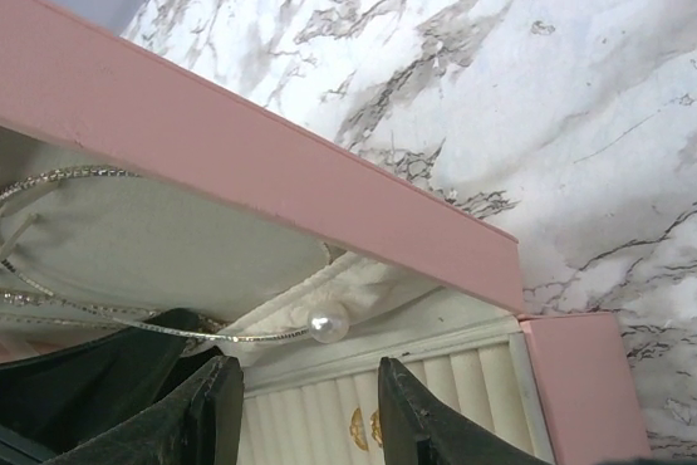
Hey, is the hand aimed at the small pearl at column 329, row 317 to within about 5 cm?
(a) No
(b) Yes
b
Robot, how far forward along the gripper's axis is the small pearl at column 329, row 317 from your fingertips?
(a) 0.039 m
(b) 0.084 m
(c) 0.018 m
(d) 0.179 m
a
